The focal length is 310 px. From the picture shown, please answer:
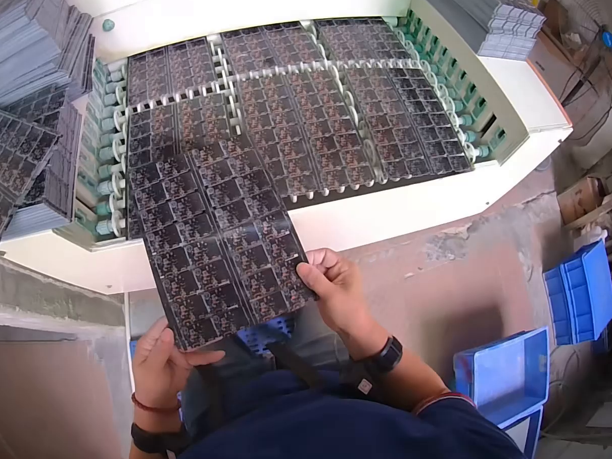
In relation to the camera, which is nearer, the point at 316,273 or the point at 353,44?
the point at 316,273

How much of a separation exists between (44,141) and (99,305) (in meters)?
0.98

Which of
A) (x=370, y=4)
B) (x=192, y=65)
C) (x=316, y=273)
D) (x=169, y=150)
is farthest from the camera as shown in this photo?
(x=370, y=4)

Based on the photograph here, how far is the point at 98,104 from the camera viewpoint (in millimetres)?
446

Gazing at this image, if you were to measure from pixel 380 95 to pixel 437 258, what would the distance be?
1103 mm

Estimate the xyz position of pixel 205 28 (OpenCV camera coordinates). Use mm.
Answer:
(-176, -394, 489)

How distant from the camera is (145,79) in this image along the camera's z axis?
472 mm

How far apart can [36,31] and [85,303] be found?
96.2cm

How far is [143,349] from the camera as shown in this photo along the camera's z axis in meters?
0.30

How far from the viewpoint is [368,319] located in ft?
1.17

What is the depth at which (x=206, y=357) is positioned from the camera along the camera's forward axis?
333 millimetres

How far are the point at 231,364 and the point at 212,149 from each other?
402 millimetres

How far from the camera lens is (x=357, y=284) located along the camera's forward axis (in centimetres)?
36.6

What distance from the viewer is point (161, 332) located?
0.31m

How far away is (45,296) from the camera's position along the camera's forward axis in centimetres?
63.7

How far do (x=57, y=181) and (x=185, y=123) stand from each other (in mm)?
235

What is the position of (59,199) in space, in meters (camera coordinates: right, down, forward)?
(-0.265, -0.031, 0.259)

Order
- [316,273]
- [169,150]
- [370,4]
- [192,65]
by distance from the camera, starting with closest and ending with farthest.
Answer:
1. [316,273]
2. [169,150]
3. [192,65]
4. [370,4]

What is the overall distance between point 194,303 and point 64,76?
353mm

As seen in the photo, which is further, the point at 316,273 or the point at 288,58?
the point at 288,58

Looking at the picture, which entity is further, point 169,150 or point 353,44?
point 353,44

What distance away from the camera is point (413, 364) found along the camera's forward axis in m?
0.38

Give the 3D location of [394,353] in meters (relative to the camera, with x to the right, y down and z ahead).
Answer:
(0.121, 0.159, 0.372)
